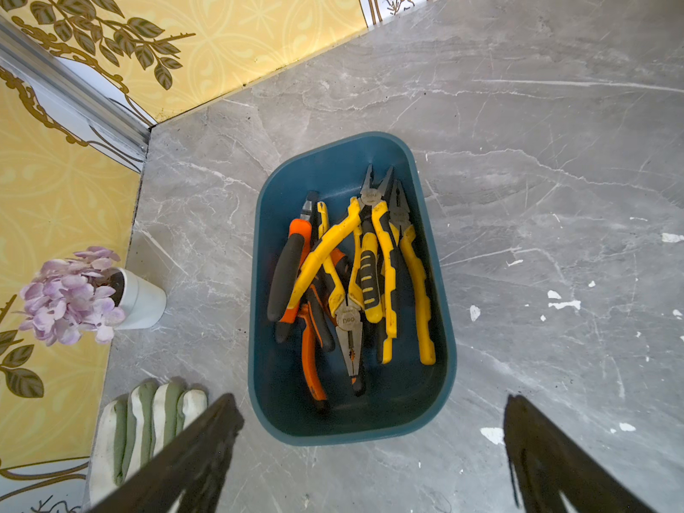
Find the distance between pixel column 440, row 175 and the camera.
Answer:
12.1 inches
What distance is the teal storage box at column 355, row 437 from the camera at?
Answer:
7.7 inches
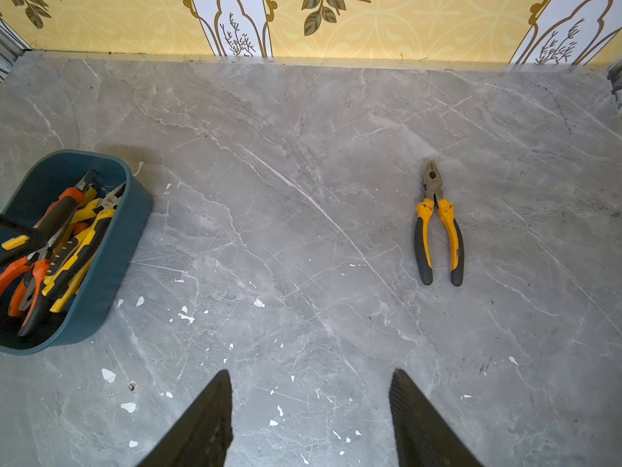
Find the distance between the box at column 113, row 275 and the camera.
Answer:
13.7 inches
What distance is pixel column 171, row 329 from the camera at?
Answer:
13.6 inches
